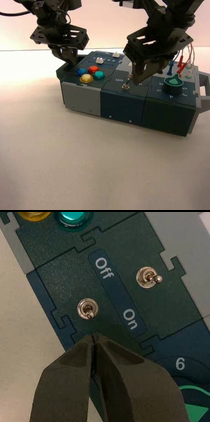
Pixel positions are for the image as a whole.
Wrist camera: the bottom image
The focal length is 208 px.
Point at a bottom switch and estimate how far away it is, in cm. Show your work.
Location: (88, 308)
Edge pixels: (77, 308), (98, 308)
Size in pixels = 98 − 77 = 21 px
Actual size ≈ 1.7 cm
Depth = focal length × actual size / size in pixels = 208 × 1.7 / 21 = 16.8 cm
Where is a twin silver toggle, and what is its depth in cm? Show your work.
Location: (146, 277)
Edge pixels: (142, 267), (153, 286)
Size in pixels = √((153 − 142)² + (286 − 267)²) = 22 px
Actual size ≈ 1.7 cm
Depth = focal length × actual size / size in pixels = 208 × 1.7 / 22 = 16.1 cm
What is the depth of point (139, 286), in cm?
16.5
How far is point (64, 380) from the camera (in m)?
0.07
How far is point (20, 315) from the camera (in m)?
0.17
